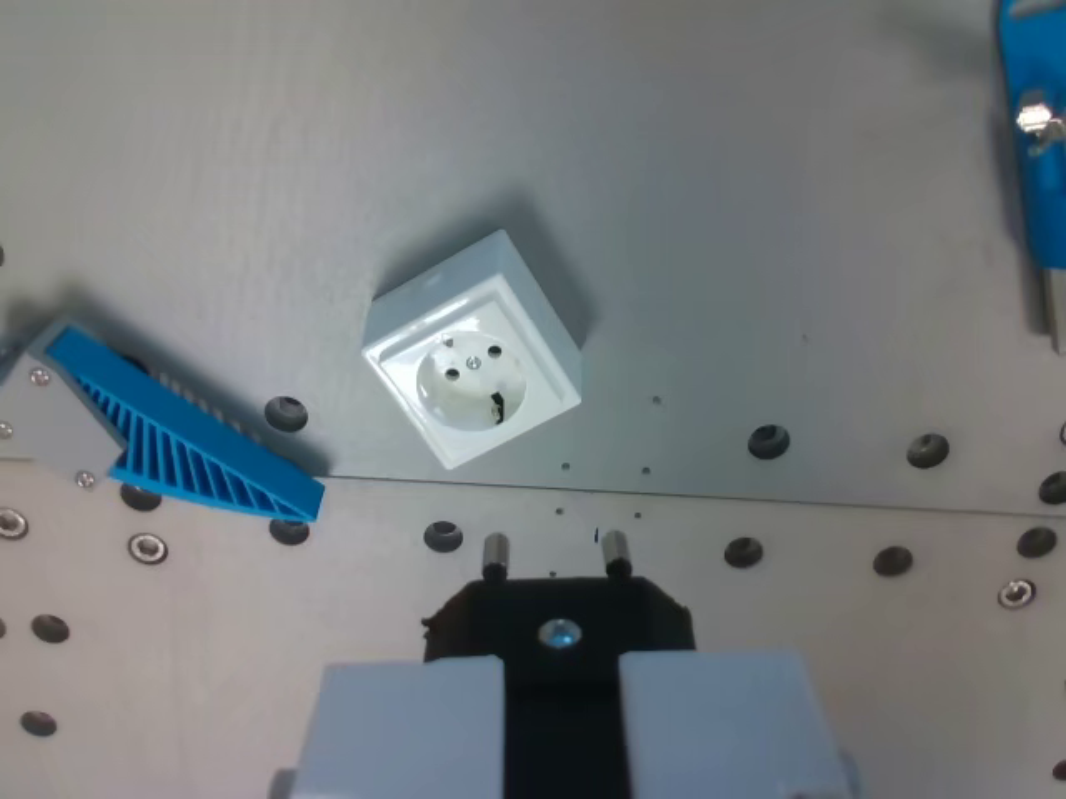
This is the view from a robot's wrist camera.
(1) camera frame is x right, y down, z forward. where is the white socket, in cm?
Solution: (-2.7, -2.4, 37.9)
